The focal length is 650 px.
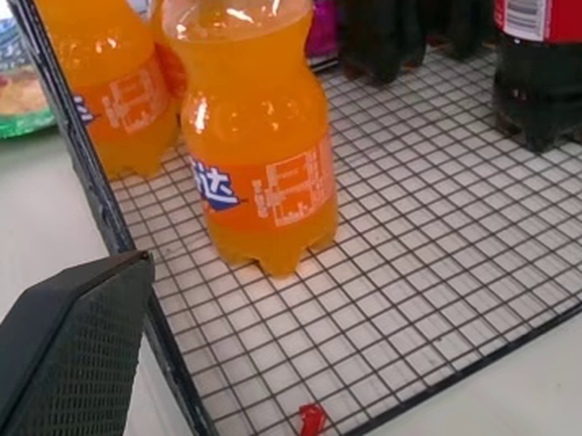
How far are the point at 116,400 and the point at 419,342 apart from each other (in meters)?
0.18

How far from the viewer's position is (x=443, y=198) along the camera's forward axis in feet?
1.06

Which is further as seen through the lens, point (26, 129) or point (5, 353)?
point (26, 129)

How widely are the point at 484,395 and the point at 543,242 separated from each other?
0.09 metres

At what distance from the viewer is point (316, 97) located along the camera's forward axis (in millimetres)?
261

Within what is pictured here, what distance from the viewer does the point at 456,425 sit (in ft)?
0.73

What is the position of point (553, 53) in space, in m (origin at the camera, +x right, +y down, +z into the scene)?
(0.126, -0.079, 0.301)

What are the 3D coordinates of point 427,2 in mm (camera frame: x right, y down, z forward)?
(89, -141, 414)

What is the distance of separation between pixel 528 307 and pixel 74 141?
7.36 inches

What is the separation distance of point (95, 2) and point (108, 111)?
0.06 m

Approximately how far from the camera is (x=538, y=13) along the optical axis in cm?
29.3

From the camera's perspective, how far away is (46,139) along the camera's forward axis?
1.408 feet

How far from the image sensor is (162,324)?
15.8 cm

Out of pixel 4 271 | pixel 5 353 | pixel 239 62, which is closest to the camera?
pixel 5 353

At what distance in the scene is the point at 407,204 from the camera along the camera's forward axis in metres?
0.32

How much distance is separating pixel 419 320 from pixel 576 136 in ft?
0.50

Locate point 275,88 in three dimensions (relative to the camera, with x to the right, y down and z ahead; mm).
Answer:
(-6, -49, 243)

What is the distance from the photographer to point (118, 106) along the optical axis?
341mm

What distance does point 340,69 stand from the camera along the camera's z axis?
1.397 feet

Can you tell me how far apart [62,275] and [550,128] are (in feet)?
0.97

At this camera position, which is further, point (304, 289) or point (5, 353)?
point (304, 289)

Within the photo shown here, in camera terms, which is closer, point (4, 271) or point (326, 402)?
point (326, 402)

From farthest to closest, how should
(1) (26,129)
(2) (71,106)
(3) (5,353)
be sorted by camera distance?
(1) (26,129) > (2) (71,106) > (3) (5,353)
